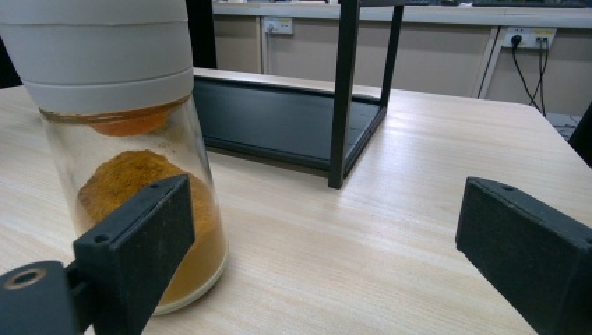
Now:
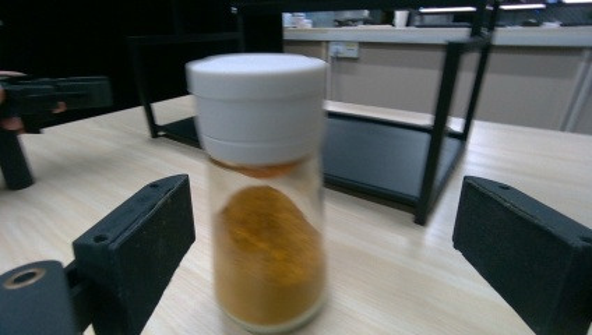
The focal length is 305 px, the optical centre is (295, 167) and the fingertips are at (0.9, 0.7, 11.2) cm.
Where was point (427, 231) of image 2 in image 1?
[341, 193]
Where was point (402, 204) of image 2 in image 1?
[317, 169]
